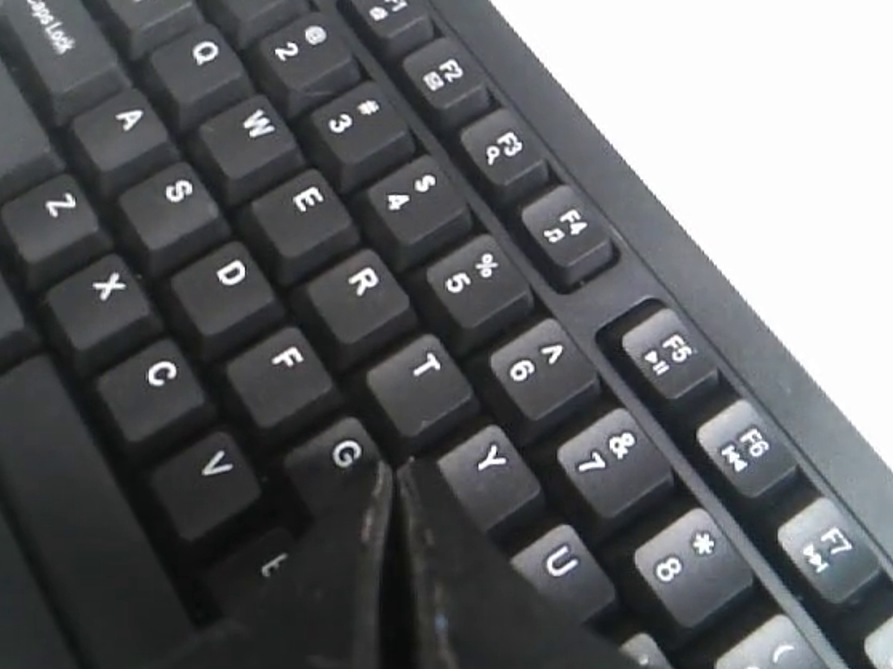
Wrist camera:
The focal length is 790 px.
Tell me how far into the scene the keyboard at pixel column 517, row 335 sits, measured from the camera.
13.4 centimeters.

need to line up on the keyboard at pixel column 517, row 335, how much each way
Right by 2.2 centimeters; up by 2.7 centimeters.

